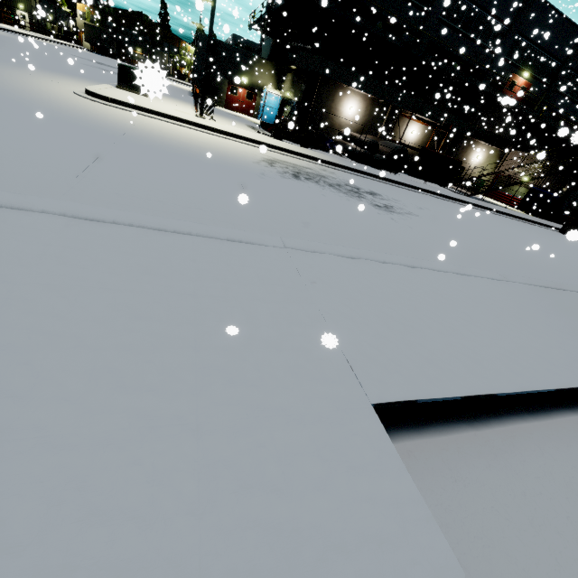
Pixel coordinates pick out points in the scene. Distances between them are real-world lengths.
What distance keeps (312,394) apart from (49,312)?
1922 mm

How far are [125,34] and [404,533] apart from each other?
316 feet

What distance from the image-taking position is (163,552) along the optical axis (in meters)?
1.17

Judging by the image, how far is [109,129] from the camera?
319 inches

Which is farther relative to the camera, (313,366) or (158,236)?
(158,236)

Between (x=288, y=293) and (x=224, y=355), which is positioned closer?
(x=224, y=355)

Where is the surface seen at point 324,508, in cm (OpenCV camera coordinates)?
(18, 113, 148)

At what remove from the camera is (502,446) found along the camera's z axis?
2.79 metres

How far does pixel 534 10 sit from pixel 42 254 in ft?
127

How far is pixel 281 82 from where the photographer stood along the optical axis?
1137 inches

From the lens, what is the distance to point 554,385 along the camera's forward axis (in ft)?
10.2

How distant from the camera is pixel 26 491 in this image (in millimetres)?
1207

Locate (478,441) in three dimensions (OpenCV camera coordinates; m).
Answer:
(1.82, 1.46, 2.78)

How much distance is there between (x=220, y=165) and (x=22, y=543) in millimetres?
8643

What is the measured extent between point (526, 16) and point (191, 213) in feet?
119

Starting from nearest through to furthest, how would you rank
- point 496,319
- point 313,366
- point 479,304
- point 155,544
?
point 155,544, point 313,366, point 496,319, point 479,304

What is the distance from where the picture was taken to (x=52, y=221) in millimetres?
2938

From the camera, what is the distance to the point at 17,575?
3.35ft

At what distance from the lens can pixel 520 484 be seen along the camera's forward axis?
98.3 inches

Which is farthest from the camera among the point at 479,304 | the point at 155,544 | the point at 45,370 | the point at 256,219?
the point at 256,219

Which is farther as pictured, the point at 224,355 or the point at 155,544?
the point at 224,355

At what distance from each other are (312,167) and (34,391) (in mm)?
13690

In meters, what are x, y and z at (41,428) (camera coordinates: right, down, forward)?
(-1.21, 0.68, 1.42)
